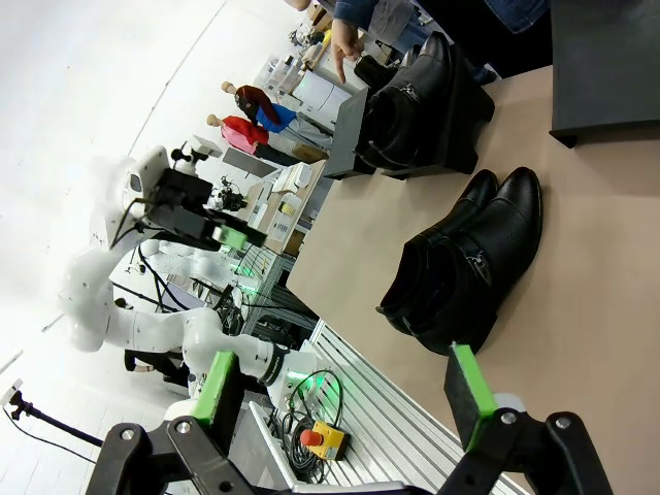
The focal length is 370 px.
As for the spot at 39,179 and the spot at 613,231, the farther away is the spot at 39,179.
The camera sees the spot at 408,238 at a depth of 70.8 centimetres.
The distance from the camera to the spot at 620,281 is 30.3 centimetres.
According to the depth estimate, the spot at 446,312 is 42.9 centimetres from the camera.
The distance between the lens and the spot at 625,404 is 24.5 centimetres.
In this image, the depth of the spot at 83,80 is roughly 276.0 centimetres.
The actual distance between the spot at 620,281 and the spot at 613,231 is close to 6.1 centimetres.
